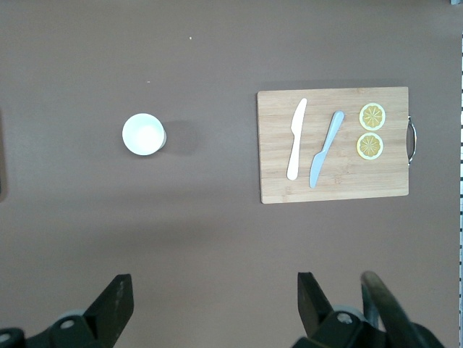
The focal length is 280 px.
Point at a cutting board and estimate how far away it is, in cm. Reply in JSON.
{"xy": [349, 177], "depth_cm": 60.6}
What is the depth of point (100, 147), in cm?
58.9
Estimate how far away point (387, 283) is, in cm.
63.6
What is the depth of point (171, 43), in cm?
58.1
